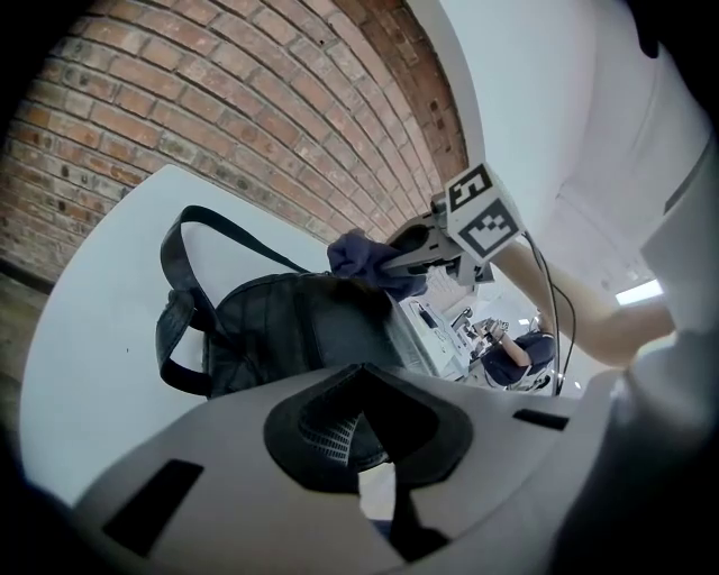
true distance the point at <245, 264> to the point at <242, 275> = 31 millimeters
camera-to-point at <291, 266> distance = 380 millimeters
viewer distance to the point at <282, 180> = 414 millimeters
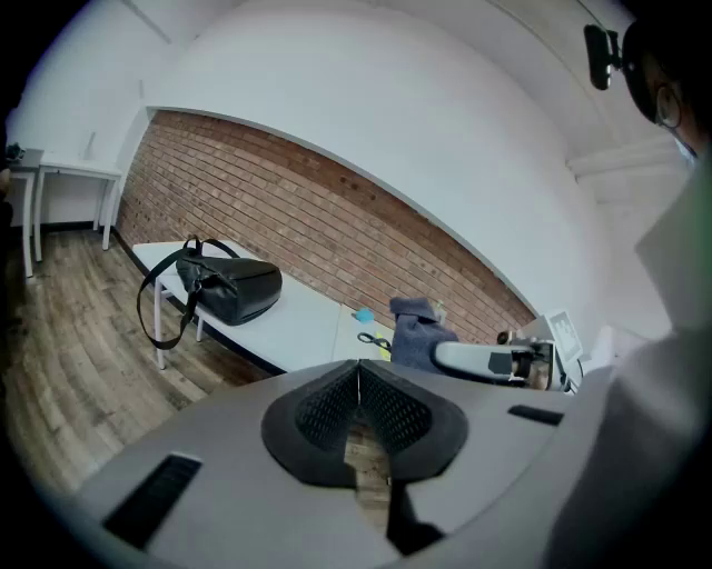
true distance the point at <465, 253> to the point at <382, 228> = 568 millimeters
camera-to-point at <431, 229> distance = 924 millimeters
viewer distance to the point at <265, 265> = 541 millimeters
